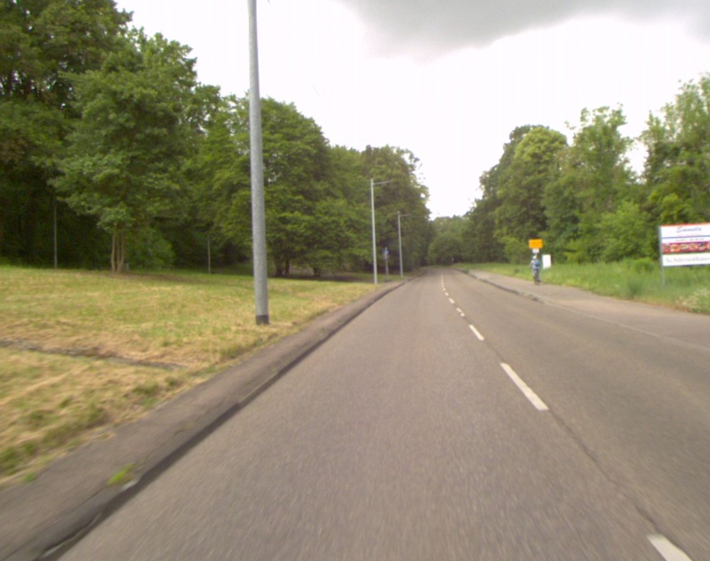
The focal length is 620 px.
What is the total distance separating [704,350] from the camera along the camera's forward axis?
32.5ft

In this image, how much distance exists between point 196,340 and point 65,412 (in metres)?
5.47

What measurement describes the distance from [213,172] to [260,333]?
52.2m

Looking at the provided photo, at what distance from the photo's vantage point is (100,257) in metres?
42.3

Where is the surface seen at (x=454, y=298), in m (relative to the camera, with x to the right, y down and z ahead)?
(4.29, 0.78, 25.89)

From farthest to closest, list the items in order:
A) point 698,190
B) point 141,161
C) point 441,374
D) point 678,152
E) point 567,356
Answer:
point 678,152 → point 698,190 → point 141,161 → point 567,356 → point 441,374

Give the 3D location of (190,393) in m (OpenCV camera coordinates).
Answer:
(-2.15, 1.50, 8.56)

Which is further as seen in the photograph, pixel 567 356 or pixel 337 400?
pixel 567 356

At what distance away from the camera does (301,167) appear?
173 ft

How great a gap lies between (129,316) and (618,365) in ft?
33.6

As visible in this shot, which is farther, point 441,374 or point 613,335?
point 613,335

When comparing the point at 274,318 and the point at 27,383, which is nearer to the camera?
the point at 27,383

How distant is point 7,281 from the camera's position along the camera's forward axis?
17846 mm

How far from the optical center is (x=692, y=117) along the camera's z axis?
50.3 metres

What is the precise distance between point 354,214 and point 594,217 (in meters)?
28.1

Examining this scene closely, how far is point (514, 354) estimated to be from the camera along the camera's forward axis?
10.6 m

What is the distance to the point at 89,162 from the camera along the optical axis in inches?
921

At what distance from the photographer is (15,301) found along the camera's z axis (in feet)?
45.1

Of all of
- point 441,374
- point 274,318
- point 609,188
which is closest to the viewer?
point 441,374

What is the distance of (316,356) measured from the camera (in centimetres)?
1193

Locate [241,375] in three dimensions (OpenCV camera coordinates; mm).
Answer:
(-1671, 1443, 9674)

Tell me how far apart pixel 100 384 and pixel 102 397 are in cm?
62

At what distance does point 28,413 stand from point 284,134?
4886 cm
